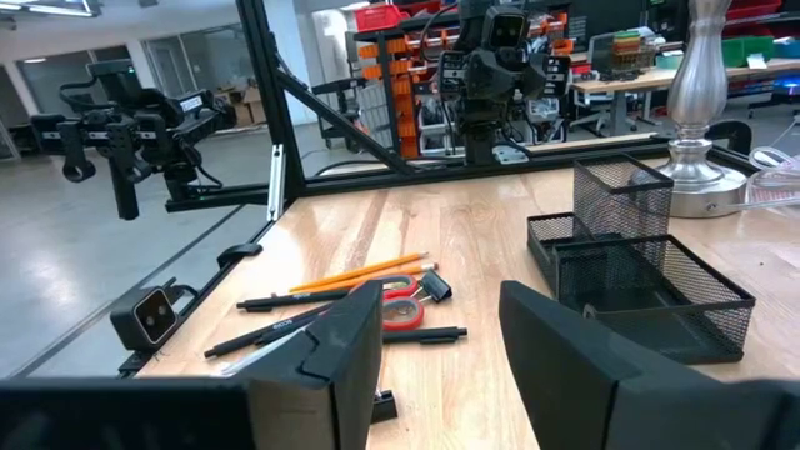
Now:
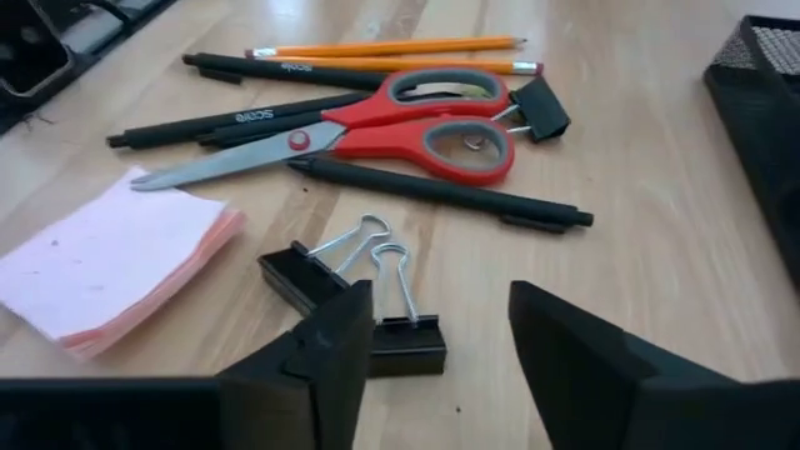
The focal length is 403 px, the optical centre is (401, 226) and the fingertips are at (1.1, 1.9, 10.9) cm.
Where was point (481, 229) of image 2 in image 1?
[412, 349]
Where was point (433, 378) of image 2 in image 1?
[392, 419]
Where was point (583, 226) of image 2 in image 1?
[463, 335]
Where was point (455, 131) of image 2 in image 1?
[392, 307]
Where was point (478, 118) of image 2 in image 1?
[402, 297]
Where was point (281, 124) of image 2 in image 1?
[298, 324]
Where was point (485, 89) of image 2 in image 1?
[405, 282]
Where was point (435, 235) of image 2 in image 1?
[388, 358]
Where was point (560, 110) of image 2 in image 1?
[445, 284]
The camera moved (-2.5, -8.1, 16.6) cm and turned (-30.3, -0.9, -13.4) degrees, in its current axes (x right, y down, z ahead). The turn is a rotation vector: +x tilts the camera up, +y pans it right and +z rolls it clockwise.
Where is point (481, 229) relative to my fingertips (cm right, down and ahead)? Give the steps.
Same point in image 1: (412, 349)
Lens distortion: small
Without the rotation = (412, 349) rotated by (30.3, 0.9, 13.4) degrees = (415, 132)
Parallax in y = 132 - 229 = -97 px
Pixels from centre = 132 - 226 = -94 px
Depth = (focal length * move down - pixels from centre * move ahead) / parallax = (403 * (-8.1) - (-94) * 16.6) / (-97) = (-3264.3 - (-1560.4)) / (-97) = -1703.9 / (-97) = 17.6 cm
Right of the camera = (x - centre x) * depth / focal length = (481 - 401) * 17.6 / 403 = 3.5 cm
Down from the camera = (y - centre y) * depth / focal length = (229 - 226) * 17.6 / 403 = 0.1 cm
Offset = (right, down, depth) - fingertips = (3.5, 0.1, 17.6) - (1.1, 1.9, 10.9) = (2.4, -1.8, 6.7) cm
Between the fingers? no
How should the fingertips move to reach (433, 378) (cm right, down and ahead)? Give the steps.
Same point in image 1: (392, 419)
Lens distortion: small
Without the rotation = (392, 419) rotated by (30.3, 0.9, 13.4) degrees = (382, 189)
Parallax in y = 189 - 378 = -189 px
Pixels from centre = 189 - 226 = -37 px
Depth = (focal length * move down - pixels from centre * move ahead) / parallax = (403 * (-8.1) - (-37) * 16.6) / (-189) = (-3264.3 - (-614.2)) / (-189) = -2650.1 / (-189) = 14.0 cm
Right of the camera = (x - centre x) * depth / focal length = (433 - 401) * 14.0 / 403 = 1.1 cm
Down from the camera = (y - centre y) * depth / focal length = (378 - 226) * 14.0 / 403 = 5.3 cm
Offset = (right, down, depth) - fingertips = (1.1, 5.3, 14.0) - (1.1, 1.9, 10.9) = (0.0, 3.4, 3.1) cm
Between the fingers? no
